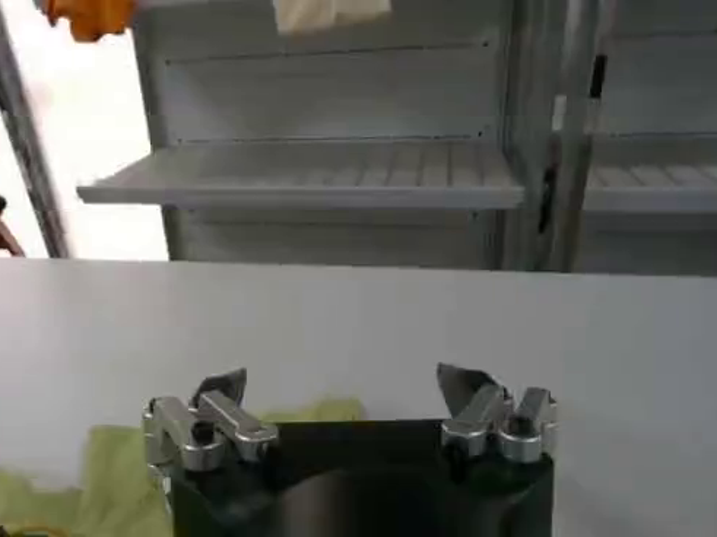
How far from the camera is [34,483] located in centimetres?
24.2

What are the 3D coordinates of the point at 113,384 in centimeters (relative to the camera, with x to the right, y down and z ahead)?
(-16.5, 7.8, 31.5)

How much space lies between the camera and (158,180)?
1031 millimetres

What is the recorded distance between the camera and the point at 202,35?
1186 millimetres

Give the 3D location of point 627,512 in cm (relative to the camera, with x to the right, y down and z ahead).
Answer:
(12.3, 11.2, 22.4)

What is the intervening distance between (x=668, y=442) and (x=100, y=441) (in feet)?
1.027

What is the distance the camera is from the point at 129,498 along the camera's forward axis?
0.765ft

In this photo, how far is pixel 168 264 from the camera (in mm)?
482

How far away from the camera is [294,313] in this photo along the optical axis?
15.34 inches

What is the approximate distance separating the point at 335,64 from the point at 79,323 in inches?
38.05

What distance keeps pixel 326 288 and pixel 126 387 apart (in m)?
0.181

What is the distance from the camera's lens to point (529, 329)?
0.358m

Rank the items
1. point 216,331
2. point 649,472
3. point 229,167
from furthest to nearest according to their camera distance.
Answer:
point 229,167 → point 216,331 → point 649,472

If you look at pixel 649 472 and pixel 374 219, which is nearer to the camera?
pixel 649 472

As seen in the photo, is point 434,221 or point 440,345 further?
point 434,221

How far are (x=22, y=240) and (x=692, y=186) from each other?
2184mm

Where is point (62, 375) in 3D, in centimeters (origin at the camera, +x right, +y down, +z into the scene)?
(-20.8, 7.5, 32.5)

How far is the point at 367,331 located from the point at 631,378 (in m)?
0.174

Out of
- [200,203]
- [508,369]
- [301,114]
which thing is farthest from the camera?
[301,114]

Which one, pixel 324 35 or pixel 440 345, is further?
pixel 324 35

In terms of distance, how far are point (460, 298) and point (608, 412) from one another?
14.7cm

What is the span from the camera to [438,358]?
33.0 cm

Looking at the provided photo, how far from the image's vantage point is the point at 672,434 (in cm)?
26.5
